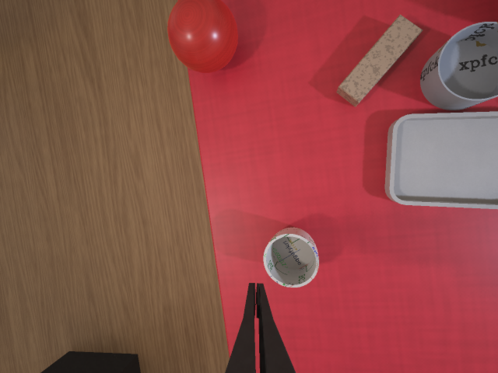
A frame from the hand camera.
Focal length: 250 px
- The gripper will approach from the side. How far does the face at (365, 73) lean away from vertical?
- 90 deg
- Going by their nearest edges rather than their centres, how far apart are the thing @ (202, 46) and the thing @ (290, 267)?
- 0.146 metres
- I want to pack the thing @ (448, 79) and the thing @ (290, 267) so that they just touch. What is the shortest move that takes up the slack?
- 0.140 metres
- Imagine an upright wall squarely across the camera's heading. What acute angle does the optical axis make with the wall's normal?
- 76 deg
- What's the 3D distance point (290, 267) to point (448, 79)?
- 0.192 metres
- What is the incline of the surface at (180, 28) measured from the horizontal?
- 22 deg
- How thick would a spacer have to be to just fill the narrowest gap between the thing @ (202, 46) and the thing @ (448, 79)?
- 0.146 metres
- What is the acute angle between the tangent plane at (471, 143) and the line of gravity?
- 90 deg
